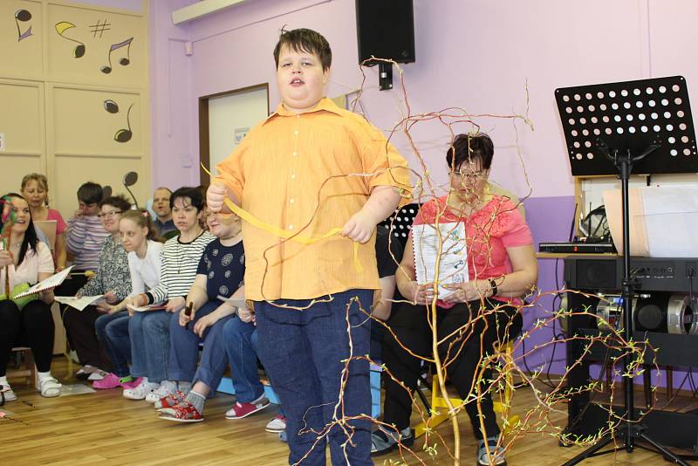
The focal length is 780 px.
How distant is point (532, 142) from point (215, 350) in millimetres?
2234

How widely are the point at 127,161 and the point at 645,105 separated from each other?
5.34 m

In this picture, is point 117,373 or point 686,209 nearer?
point 686,209

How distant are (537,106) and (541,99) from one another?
48 mm

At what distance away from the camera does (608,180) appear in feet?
13.9

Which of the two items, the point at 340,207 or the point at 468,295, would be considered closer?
the point at 340,207

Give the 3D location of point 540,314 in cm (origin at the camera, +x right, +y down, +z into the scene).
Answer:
(114, 48, 461)

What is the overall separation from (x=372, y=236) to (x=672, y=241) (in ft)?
4.70

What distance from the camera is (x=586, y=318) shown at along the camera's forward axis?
125 inches

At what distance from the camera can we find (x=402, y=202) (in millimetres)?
1776

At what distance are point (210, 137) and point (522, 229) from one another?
4.82 meters

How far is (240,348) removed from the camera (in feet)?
11.8

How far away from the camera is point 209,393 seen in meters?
3.68

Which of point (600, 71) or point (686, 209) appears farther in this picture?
point (600, 71)

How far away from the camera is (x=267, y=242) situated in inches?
78.2

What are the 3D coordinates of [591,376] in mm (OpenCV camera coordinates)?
(1358, 802, 4344)

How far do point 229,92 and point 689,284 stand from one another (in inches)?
197

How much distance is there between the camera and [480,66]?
16.0ft

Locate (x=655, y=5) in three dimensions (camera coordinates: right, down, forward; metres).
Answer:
(1.60, -1.19, 4.06)

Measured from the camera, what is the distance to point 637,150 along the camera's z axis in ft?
8.93

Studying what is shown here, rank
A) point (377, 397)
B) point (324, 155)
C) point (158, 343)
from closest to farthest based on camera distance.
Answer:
point (324, 155) < point (377, 397) < point (158, 343)

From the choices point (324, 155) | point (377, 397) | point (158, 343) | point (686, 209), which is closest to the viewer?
point (324, 155)

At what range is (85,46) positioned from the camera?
6.77m
